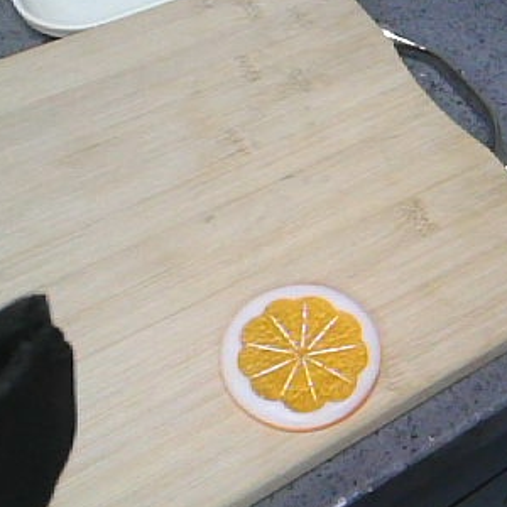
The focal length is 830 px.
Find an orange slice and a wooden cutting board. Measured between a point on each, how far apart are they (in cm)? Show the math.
Orange slice: pixel (301, 354), depth ≈ 30.4 cm
Wooden cutting board: pixel (164, 203), depth ≈ 34.7 cm
Difference across the image ≈ 8.1 cm
Depth difference = 34.7 - 30.4 = 4.3 cm
Straight-line distance = √(difference across the image² + depth difference²) = √(8.1² + 4.3²) = 9.2 cm
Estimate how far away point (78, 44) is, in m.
0.402
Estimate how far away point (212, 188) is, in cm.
35.2
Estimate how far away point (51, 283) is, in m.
0.323
